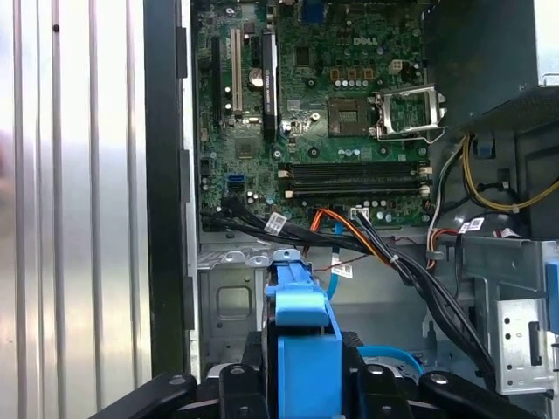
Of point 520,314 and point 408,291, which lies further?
point 408,291

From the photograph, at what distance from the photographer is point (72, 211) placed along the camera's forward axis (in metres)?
0.37

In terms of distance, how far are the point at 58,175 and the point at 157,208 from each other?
0.24 m

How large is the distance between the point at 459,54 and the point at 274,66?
177 millimetres

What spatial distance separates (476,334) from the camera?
26.3 cm

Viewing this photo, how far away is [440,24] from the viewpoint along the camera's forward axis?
35.4 centimetres

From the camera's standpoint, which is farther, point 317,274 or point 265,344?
point 317,274

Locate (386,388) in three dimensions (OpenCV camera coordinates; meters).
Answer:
(0.032, 0.051, 0.100)

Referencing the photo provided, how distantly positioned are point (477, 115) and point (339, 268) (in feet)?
0.59

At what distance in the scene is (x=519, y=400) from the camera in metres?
0.24

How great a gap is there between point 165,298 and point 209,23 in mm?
300

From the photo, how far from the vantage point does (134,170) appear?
0.37 meters

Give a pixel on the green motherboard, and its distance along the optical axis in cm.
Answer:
[332, 105], 36.8 cm

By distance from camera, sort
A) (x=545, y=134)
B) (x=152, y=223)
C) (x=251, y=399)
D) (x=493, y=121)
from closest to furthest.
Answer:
(x=251, y=399), (x=152, y=223), (x=493, y=121), (x=545, y=134)

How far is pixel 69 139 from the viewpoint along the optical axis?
37.1cm

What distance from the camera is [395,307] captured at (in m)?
0.38

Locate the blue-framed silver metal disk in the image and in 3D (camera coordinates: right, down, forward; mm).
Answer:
(307, 350), at (10, 44, 113)

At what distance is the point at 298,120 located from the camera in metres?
0.37

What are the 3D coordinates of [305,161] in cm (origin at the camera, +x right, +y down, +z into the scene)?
(2.9, -5.6, 36.5)
